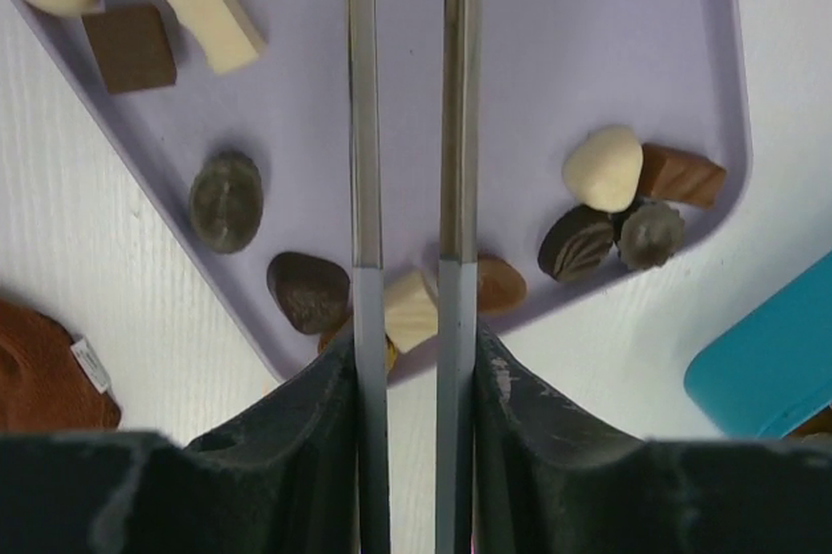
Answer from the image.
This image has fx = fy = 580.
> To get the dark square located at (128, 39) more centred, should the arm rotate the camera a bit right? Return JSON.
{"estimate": "no"}
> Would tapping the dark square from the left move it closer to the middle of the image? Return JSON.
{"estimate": "yes"}
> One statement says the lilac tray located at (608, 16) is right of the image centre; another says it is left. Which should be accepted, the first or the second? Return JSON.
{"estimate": "the first"}
